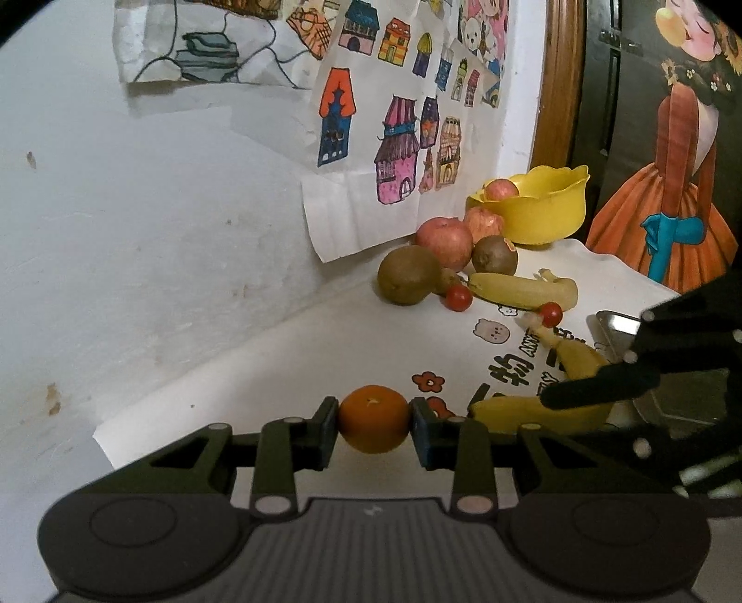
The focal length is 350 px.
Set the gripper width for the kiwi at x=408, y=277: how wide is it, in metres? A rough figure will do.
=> ~0.06 metres
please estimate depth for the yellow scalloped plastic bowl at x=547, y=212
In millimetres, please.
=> ~451 millimetres
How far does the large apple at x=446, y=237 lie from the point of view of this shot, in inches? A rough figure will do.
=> ~14 inches
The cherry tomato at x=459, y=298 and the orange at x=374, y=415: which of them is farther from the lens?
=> The cherry tomato
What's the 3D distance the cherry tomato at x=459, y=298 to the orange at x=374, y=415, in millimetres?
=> ~198 millimetres
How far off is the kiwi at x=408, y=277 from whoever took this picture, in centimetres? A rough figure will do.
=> ~29 centimetres
